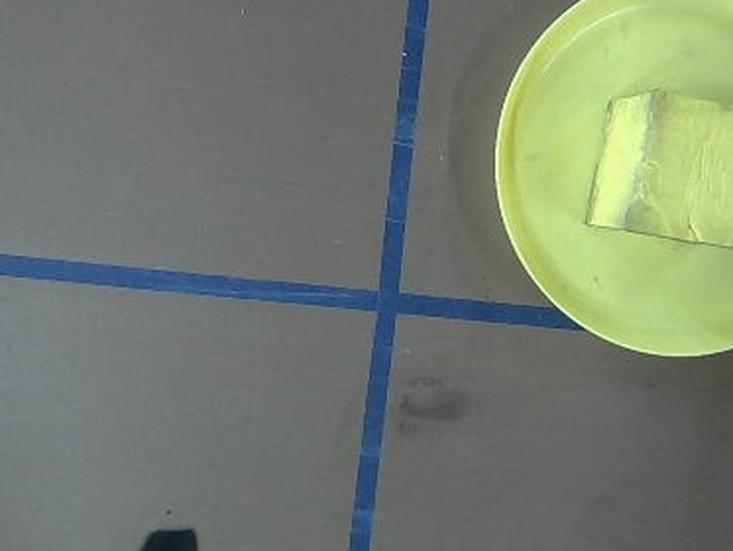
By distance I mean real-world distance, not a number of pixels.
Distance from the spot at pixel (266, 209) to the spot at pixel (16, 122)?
121 mm
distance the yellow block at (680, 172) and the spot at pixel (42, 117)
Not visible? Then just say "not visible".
290 mm
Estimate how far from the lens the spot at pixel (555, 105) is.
434 mm
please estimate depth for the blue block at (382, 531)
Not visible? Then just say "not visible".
not visible
